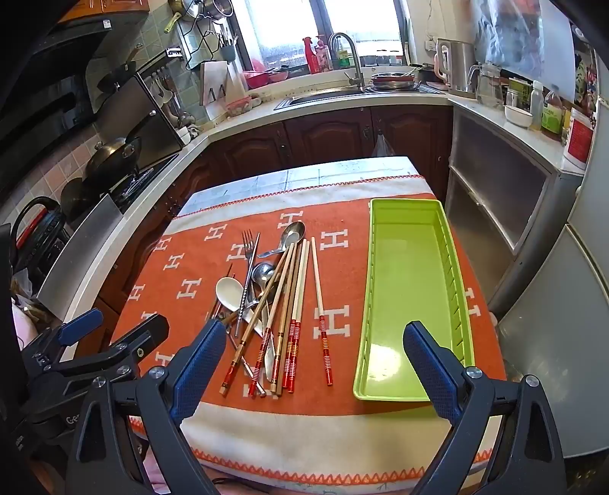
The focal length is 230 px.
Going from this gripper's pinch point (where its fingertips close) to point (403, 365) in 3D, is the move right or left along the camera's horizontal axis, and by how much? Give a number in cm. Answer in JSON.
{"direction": "right", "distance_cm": 9.8}

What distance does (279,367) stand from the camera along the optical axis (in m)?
0.256

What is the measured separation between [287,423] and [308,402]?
3.5cm

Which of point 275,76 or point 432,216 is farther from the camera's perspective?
point 275,76

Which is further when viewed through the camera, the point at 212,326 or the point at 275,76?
the point at 275,76

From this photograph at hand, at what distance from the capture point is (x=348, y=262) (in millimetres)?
349

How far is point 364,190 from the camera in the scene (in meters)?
0.467

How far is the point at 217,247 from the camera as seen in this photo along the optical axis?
44.1 cm

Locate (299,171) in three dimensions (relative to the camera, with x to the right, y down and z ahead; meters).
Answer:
(-0.041, -0.241, 0.592)

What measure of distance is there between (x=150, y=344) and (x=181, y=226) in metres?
0.514

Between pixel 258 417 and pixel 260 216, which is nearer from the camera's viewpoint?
pixel 258 417

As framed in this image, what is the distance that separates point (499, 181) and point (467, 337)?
0.669 metres

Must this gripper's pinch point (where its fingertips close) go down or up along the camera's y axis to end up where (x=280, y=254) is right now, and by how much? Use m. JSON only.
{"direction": "up", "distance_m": 0.049}

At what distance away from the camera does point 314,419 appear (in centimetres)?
21.0

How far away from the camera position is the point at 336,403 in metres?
0.219

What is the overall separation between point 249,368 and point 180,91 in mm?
1278

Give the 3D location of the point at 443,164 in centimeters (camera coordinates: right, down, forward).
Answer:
(62.7, -47.7, 94.3)

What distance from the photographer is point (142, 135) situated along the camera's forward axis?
0.712 metres

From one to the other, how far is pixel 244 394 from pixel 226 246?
286 millimetres

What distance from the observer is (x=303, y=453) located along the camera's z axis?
18.5cm

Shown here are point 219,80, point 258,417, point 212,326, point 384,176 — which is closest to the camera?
point 212,326

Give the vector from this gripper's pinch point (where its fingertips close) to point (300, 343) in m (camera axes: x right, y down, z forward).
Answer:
(-0.019, 0.064, 0.149)

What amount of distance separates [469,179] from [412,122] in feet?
1.118

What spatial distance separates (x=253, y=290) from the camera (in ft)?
1.136

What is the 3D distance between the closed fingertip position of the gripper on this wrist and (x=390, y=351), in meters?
0.159

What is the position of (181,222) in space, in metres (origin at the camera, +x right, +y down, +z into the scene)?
(-0.360, -0.106, 0.553)

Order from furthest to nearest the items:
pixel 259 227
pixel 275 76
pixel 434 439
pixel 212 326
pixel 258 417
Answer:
pixel 275 76 → pixel 259 227 → pixel 258 417 → pixel 434 439 → pixel 212 326
